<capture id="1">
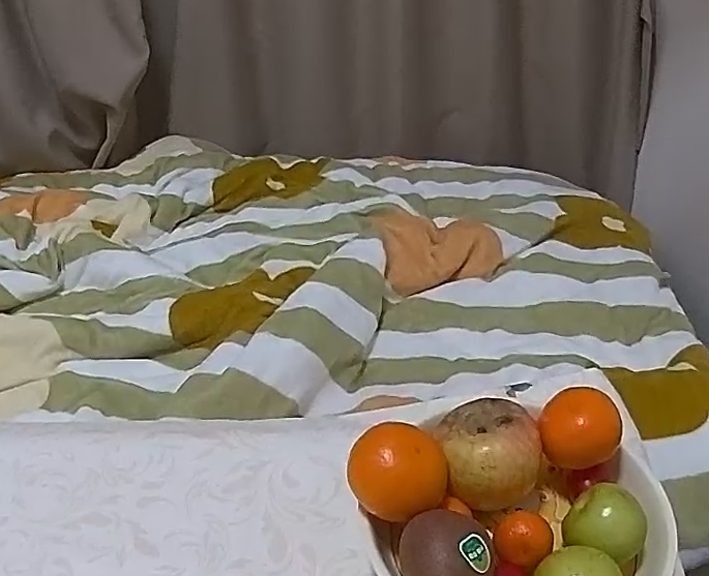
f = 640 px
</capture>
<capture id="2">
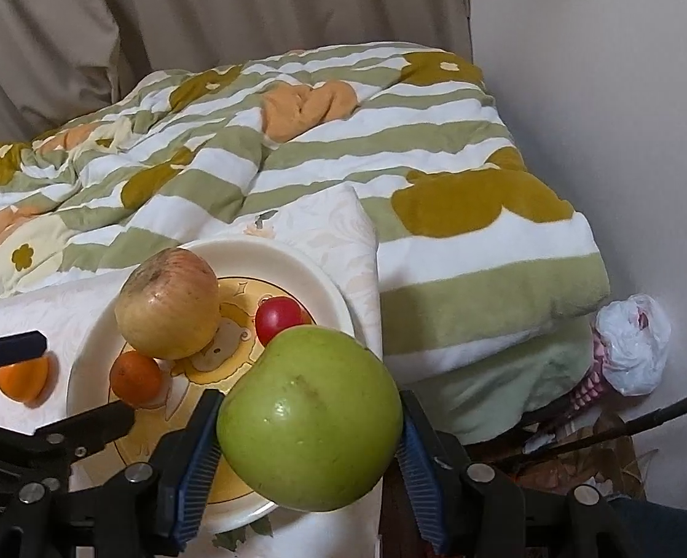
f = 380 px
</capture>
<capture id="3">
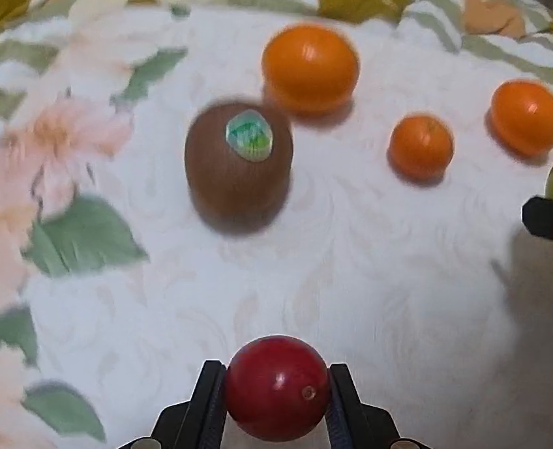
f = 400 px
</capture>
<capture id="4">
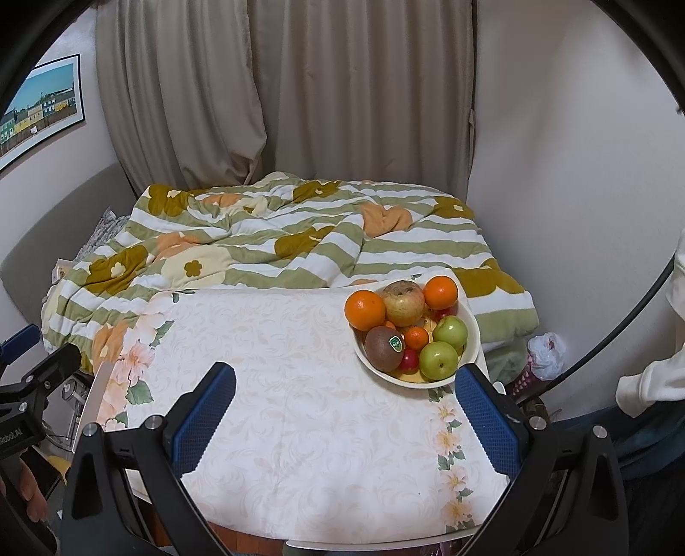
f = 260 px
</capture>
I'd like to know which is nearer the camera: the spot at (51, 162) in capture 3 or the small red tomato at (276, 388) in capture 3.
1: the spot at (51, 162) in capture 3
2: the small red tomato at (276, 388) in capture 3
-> 2
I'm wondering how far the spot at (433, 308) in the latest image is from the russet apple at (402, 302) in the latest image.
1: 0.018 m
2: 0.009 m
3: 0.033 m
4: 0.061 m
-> 4
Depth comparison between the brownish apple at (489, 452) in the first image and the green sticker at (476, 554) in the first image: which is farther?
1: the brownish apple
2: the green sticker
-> 1
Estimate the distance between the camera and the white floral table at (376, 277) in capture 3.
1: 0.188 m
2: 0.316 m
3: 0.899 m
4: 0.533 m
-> 1
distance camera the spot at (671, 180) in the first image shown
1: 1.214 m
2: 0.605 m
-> 1
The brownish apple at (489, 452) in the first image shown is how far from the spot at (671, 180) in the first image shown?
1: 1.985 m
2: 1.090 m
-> 2
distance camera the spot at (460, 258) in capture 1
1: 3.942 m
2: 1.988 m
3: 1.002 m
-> 3
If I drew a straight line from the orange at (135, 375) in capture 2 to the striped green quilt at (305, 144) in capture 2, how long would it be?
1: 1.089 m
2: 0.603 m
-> 2
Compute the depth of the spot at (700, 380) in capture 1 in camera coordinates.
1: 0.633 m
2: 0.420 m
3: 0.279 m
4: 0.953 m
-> 1
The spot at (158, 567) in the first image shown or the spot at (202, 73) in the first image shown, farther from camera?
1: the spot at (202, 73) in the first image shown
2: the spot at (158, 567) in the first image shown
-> 1
